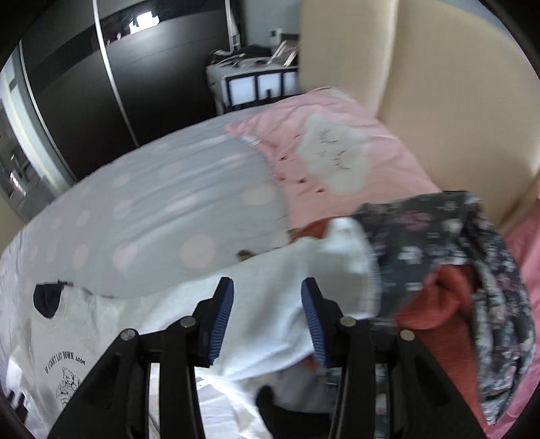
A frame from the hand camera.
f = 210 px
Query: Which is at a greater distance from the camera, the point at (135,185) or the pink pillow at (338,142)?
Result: point at (135,185)
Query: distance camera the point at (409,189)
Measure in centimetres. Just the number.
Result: 36.8
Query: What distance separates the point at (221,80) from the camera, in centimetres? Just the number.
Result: 71.2
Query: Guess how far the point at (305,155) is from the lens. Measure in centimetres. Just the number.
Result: 44.9
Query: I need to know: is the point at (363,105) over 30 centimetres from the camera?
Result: Yes.
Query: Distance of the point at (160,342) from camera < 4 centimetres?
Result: No.
